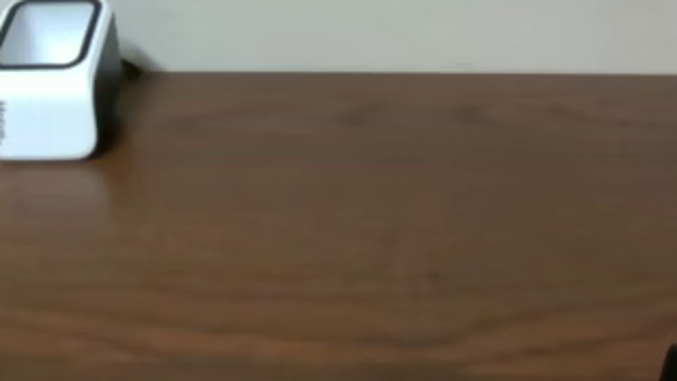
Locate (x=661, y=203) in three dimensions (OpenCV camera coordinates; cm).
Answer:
(20.1, 0.8, 43.8)

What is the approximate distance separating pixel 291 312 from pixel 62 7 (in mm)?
314

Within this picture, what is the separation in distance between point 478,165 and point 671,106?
193 millimetres

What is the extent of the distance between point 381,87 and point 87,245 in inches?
11.32

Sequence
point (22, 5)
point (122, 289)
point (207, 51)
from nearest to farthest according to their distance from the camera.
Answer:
point (122, 289)
point (22, 5)
point (207, 51)

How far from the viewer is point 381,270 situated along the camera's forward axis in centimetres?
37.9

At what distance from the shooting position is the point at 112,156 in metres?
0.484

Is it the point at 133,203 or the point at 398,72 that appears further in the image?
the point at 398,72

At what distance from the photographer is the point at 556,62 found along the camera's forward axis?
0.598 m

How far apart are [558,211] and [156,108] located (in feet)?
1.047

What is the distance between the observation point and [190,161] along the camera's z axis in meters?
0.478

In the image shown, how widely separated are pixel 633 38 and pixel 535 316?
1.114 ft

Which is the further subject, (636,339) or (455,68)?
(455,68)

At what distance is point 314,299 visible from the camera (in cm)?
35.9

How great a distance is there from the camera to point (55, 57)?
18.47 inches

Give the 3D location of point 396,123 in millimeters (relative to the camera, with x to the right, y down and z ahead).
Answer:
(43, -52, 529)

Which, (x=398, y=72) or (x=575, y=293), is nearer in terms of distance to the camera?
(x=575, y=293)

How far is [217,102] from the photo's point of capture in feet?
1.830

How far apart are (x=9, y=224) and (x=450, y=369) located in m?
0.280

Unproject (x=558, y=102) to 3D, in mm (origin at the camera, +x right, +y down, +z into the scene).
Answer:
(176, -71, 558)

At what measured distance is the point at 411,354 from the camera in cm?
32.8

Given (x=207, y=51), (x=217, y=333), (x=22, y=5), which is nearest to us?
(x=217, y=333)

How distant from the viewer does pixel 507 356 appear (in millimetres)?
328
